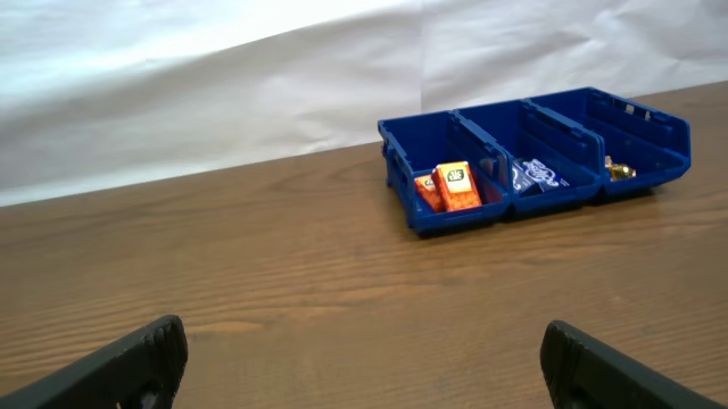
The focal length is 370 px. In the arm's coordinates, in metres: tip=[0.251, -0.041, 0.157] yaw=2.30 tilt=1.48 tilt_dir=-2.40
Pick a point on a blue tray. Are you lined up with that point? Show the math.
Blue tray: pixel (564, 128)
Going straight down, the gripper lands: below the picture
Offset right in the picture ≈ 0.202 m
Offset up in the picture ≈ 0.345 m
Picture right, in the arm's axes = (cos(yaw), sin(yaw)) = (cos(2.30), sin(2.30)) = (-0.666, 0.746)
Picture up, in the arm's axes = (-sin(yaw), cos(yaw)) = (-0.746, -0.666)
Move = offset right × picture right + offset up × picture up = 0.202 × (-0.666, 0.746) + 0.345 × (-0.746, -0.666) = (-0.392, -0.079) m
New position = tip + move = (0.251, -0.041) + (-0.392, -0.079) = (-0.141, -0.120) m
Distance to move = √((-0.392)² + (-0.079)²) = 0.400 m
Lined up (within 0.02 m)? 0.400 ≥ 0.02, so no
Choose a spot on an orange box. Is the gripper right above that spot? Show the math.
Orange box: pixel (453, 180)
Going straight down, the gripper lands: below the picture
Offset right in the picture ≈ 0.073 m
Offset up in the picture ≈ 0.293 m
Picture right, in the arm's axes = (cos(yaw), sin(yaw)) = (cos(2.30), sin(2.30)) = (-0.666, 0.746)
Picture up, in the arm's axes = (-sin(yaw), cos(yaw)) = (-0.746, -0.666)
Move = offset right × picture right + offset up × picture up = 0.073 × (-0.666, 0.746) + 0.293 × (-0.746, -0.666) = (-0.267, -0.141) m
New position = tip + move = (0.251, -0.041) + (-0.267, -0.141) = (-0.016, -0.182) m
Distance to move = √((-0.267)² + (-0.141)²) = 0.302 m
Lined up (within 0.02 m)? 0.302 ≥ 0.02, so no
